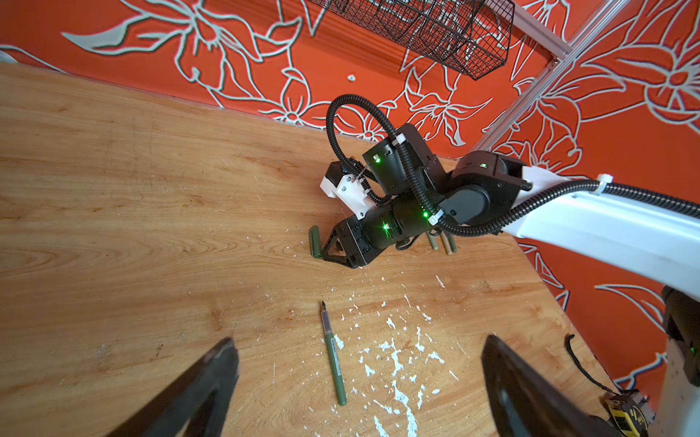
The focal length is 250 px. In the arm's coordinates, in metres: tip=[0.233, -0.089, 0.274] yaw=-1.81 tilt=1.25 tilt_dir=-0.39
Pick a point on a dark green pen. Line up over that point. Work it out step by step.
Dark green pen: pixel (324, 313)
Going straight down, the gripper lands at: (258, 418)
Offset right in the picture ≈ 0.064 m
Offset up in the picture ≈ 0.117 m
Picture right, in the arm's axes = (cos(yaw), sin(yaw)) = (cos(-1.81), sin(-1.81)) = (-0.237, -0.972)
Picture up, in the arm's axes = (-sin(yaw), cos(yaw)) = (0.972, -0.237)
Move = offset right * picture right + offset up * picture up = 0.064 * (-0.237, -0.972) + 0.117 * (0.972, -0.237) = (0.099, -0.090) m
Goal = tip + move = (0.233, -0.089) + (0.099, -0.090) = (0.332, -0.179) m
Length of the move = sqrt(0.099^2 + (-0.090)^2) = 0.134 m
Lined up to begin with (within 0.02 m)? 0.134 >= 0.02, so no
